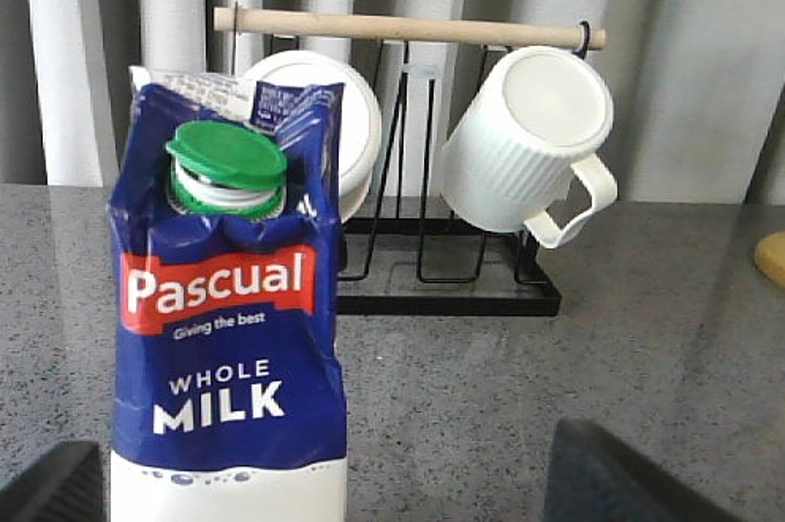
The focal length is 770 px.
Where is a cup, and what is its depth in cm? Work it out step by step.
Pixel: (538, 117)
Edges: (492, 231), (594, 69)
Apparent span = √((594 − 492)² + (231 − 69)²) = 191 px
Actual span ≈ 11.5 cm
Distance from the camera = focal length × actual span ÷ apparent span = 770 × 11.5 ÷ 191 = 46.4 cm
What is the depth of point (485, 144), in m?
0.449
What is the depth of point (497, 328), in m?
0.501
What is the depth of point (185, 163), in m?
0.193
